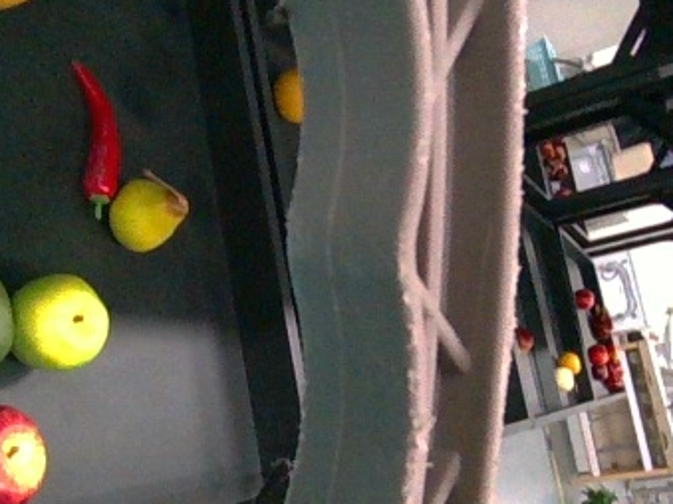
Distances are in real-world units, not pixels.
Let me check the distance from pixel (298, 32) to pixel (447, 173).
Looks like 1.8 cm.
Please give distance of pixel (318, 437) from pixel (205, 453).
The distance is about 80.2 cm.
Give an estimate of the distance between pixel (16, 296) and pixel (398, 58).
The distance is about 61.0 cm.
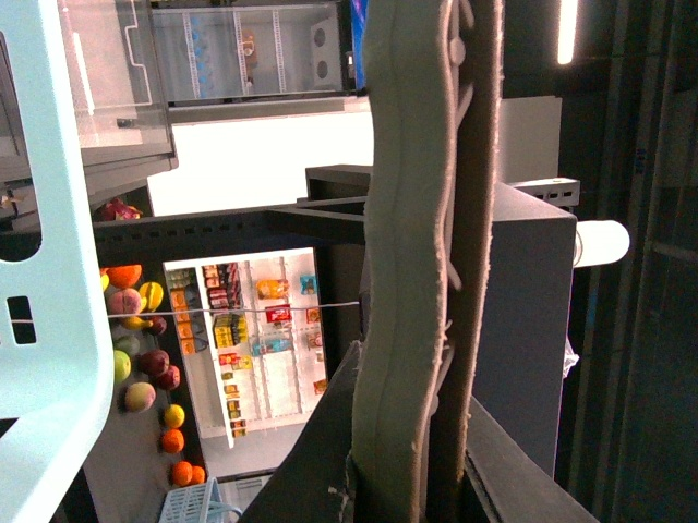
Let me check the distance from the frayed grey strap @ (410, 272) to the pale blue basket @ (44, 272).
Looks like 21.3 cm.
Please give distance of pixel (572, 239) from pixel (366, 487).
The distance is about 23.9 cm.
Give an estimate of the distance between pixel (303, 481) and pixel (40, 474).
The distance is about 16.0 cm.
